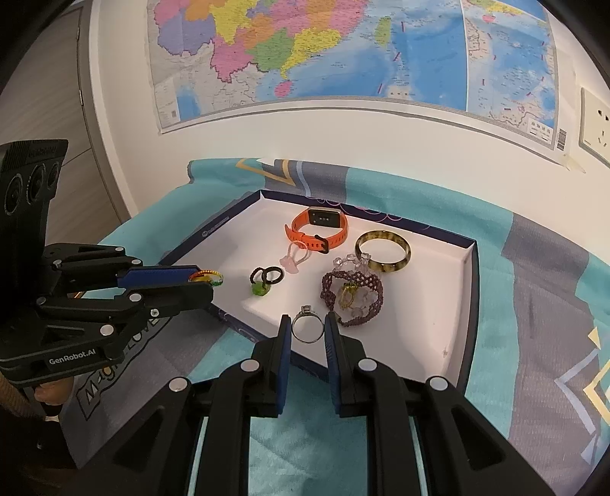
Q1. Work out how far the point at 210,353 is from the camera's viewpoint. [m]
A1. 0.176 m from the camera.

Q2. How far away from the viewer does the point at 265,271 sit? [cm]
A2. Close to 23.3 cm.

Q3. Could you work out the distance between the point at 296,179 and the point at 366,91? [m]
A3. I'd say 0.190 m.

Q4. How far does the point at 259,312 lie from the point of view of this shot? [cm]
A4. The point at 259,312 sits about 20.4 cm away.

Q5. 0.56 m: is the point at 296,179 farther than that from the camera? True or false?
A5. false

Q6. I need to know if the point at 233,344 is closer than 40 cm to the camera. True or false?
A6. true

